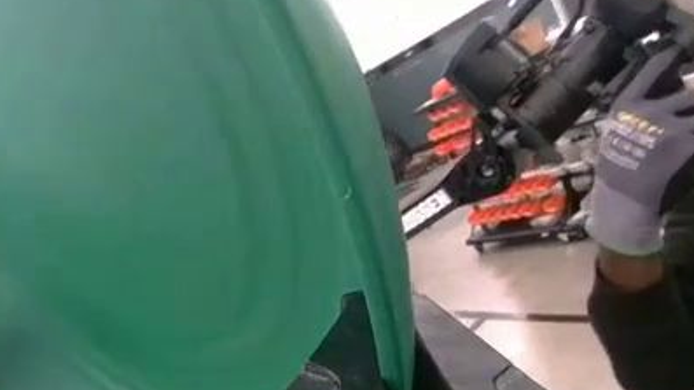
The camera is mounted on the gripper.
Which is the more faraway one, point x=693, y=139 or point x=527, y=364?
point x=527, y=364
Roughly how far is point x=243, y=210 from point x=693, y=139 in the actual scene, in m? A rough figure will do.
0.40
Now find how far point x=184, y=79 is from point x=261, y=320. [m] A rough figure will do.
0.06
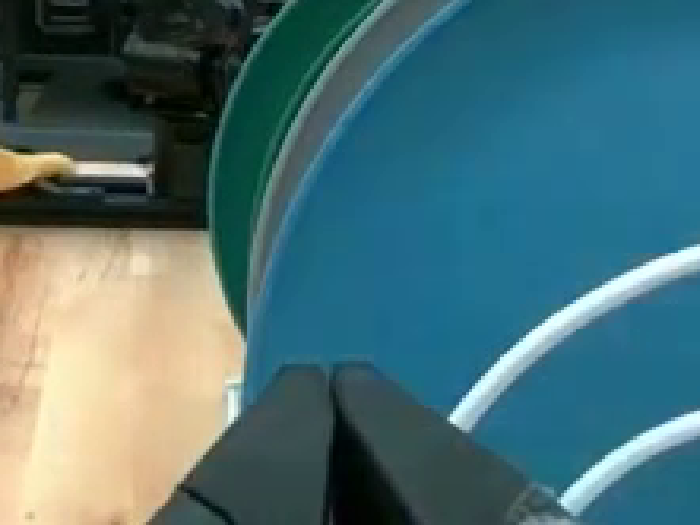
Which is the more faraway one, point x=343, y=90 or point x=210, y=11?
point x=210, y=11
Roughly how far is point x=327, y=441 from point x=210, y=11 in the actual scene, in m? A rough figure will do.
0.53
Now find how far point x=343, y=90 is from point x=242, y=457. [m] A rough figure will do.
0.20
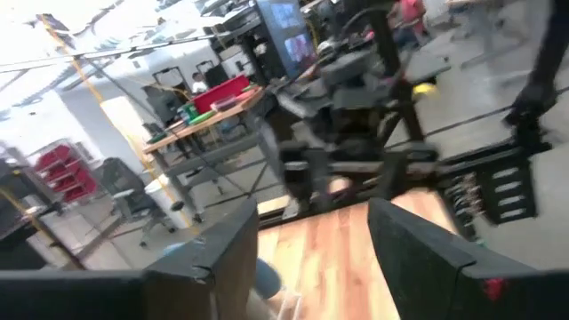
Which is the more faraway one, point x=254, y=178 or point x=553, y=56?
point x=254, y=178
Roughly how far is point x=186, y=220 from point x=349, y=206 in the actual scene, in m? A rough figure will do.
2.88
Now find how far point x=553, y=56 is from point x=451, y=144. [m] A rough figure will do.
2.05
